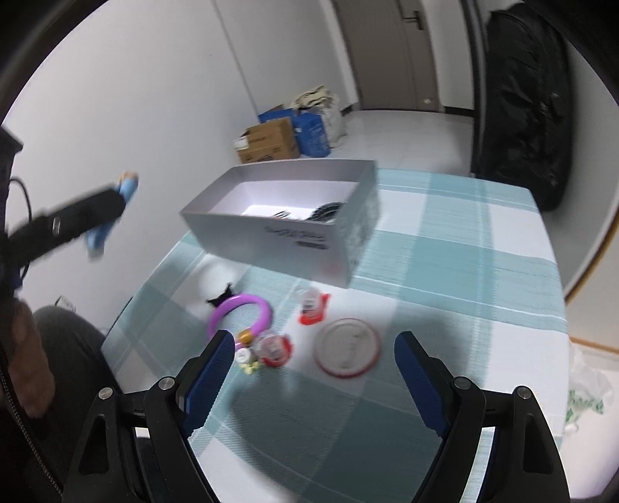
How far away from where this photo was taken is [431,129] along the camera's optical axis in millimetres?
1412

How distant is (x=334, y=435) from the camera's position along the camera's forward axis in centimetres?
11.1

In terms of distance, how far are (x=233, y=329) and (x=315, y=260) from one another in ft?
0.28

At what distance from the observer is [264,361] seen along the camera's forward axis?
147mm

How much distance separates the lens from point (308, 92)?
1154mm

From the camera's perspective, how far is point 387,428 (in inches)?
4.20

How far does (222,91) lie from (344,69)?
62.11 inches

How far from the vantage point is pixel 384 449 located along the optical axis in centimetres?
9.8

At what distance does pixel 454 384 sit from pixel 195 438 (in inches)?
6.42

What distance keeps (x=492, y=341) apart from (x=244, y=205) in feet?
1.00

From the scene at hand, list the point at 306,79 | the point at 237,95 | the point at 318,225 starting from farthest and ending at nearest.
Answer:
the point at 306,79 > the point at 237,95 > the point at 318,225

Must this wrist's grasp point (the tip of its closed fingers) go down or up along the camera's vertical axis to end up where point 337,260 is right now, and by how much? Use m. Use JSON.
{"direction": "up", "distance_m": 0.042}

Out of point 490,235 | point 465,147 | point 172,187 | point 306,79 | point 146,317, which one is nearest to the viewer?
point 490,235

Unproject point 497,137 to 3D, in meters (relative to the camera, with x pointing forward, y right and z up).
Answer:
(0.284, 0.327, 0.236)

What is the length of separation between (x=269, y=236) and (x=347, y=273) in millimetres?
63

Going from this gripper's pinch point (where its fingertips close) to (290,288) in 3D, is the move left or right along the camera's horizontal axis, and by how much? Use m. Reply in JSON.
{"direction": "left", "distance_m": 0.022}

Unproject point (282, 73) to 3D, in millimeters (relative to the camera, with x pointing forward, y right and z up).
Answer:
(1176, -217, 1289)

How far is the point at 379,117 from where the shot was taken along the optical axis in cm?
177.2

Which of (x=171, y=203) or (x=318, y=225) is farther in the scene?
(x=171, y=203)

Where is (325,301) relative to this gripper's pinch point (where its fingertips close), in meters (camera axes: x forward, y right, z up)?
(0.046, 0.007, 0.012)

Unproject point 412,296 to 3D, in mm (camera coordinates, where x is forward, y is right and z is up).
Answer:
(160, 70, -20)

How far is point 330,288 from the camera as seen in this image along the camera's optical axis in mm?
185

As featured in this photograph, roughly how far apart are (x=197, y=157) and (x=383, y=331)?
1.12 meters

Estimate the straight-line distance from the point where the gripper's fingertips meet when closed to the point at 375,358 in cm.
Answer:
4.1

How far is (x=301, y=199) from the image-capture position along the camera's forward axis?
0.852 feet

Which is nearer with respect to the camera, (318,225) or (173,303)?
(318,225)

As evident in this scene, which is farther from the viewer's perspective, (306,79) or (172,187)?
(306,79)
